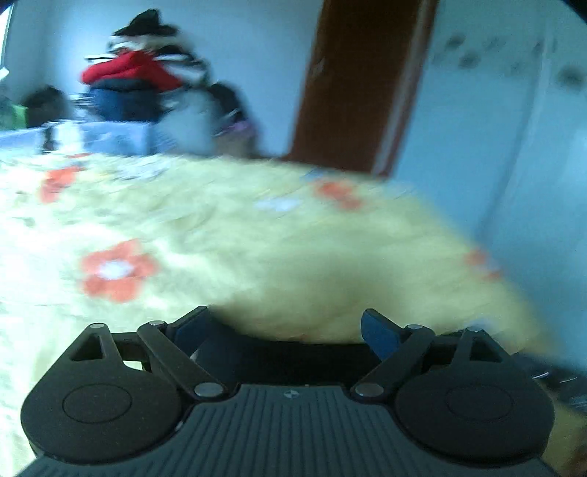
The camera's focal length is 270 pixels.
Does the brown door seen at 352,80 appear deeper in the image than the bedspread seen at 256,239?
a) Yes
b) No
a) Yes
nearer the camera? the surface at 522,264 or the surface at 499,287
a) the surface at 522,264
b) the surface at 499,287
b) the surface at 499,287
Range to the surface at 150,46?
a) 64.8cm
b) 129.8cm
b) 129.8cm
Figure out whether the surface at 429,71 or the surface at 400,161 is nearer the camera.
a) the surface at 429,71
b) the surface at 400,161
a) the surface at 429,71
Depth estimate for the surface at 320,86, please.
a) 208.5cm
b) 109.0cm
a) 208.5cm
